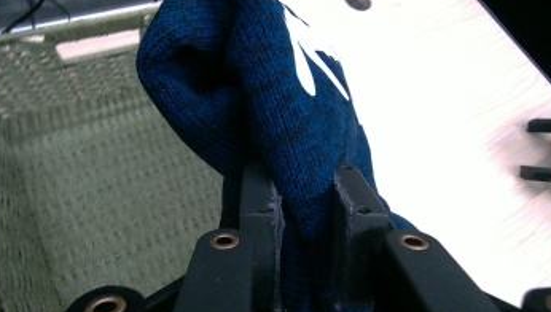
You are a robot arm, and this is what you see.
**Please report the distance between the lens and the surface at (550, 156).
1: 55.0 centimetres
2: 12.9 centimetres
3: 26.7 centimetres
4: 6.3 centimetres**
1

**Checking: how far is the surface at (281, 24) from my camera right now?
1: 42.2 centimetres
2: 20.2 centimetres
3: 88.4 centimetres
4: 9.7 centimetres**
4

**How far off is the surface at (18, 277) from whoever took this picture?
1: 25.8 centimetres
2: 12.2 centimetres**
1

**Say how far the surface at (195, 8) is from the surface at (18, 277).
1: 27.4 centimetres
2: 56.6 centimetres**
1

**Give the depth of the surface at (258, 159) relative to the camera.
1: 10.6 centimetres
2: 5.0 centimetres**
1

